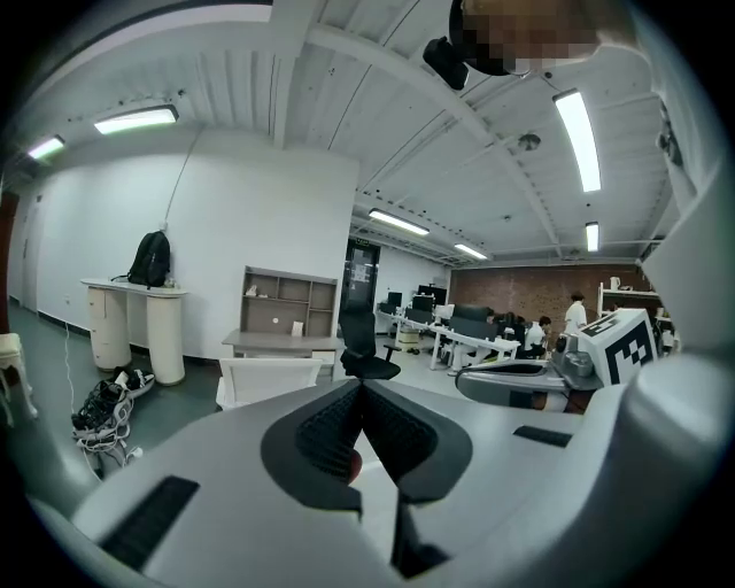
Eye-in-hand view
I'd like the distance from the camera to the chair at pixel (267, 380). Report lengths in meters. A rough figure will do. Approximately 0.7 m.
How far does the spot at (424, 258) lie from the point of view of this shot? Report lengths in meters. A rough figure will do. Approximately 5.5 m.
Which one is more in the foreground, the spot at (280, 296) or the spot at (513, 248)? The spot at (280, 296).
From this vantage point, how far off is the spot at (501, 309)? Report lengths in meters. A rough figure will do. Approximately 4.4 m.
Tell me which of the spot at (465, 286) and the spot at (482, 329) sits nearer to the lens. The spot at (482, 329).
